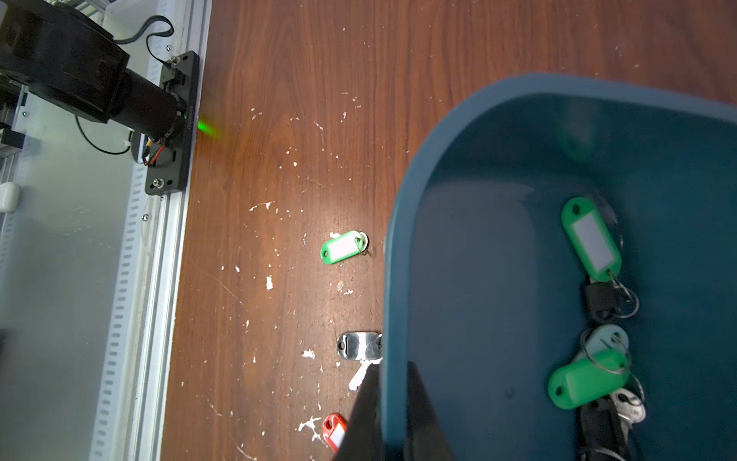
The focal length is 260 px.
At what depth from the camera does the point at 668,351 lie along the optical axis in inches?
5.39

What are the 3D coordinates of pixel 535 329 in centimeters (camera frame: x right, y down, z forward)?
(9.0, 5.3, 15.0)

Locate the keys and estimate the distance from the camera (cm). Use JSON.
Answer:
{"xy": [596, 316], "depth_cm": 15.1}

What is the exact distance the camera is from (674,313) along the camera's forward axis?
13.5 cm

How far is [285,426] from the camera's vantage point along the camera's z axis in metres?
0.241

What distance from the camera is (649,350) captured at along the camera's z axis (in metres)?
0.144

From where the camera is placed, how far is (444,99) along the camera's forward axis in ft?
0.788

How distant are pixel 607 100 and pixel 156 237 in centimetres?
44.7

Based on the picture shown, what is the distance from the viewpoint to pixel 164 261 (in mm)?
327

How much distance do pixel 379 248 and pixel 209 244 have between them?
0.213 meters

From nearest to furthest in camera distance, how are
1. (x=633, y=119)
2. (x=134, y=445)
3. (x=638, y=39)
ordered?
(x=633, y=119), (x=638, y=39), (x=134, y=445)

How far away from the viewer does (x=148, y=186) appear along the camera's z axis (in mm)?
346

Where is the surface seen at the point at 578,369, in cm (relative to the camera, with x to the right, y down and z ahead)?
(11.3, 7.3, 14.6)

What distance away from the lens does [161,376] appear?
300mm

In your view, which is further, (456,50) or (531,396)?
(456,50)

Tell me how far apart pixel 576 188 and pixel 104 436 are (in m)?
0.542

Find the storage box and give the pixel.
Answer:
(478,279)

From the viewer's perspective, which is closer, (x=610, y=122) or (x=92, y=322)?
(x=610, y=122)

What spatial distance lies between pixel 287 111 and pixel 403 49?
14.2cm
